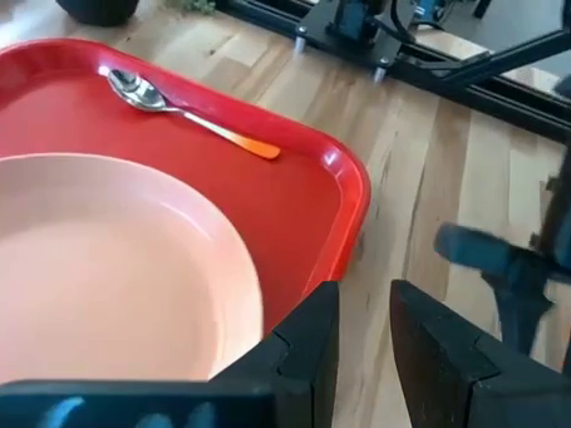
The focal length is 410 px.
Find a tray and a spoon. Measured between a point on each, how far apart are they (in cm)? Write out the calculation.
Tray: at (29, 102), depth ≈ 35.9 cm
Spoon: at (143, 96), depth ≈ 38.2 cm
Gap in the image plane ≈ 9.3 cm
Depth gap = 38.2 - 35.9 = 2.3 cm
Total distance = sqrt(gap in the image plane^2 + depth gap^2) = sqrt(9.3^2 + 2.3^2) = 9.6 cm
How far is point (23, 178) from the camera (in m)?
0.282
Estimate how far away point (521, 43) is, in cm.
45.8
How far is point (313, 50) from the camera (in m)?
0.518
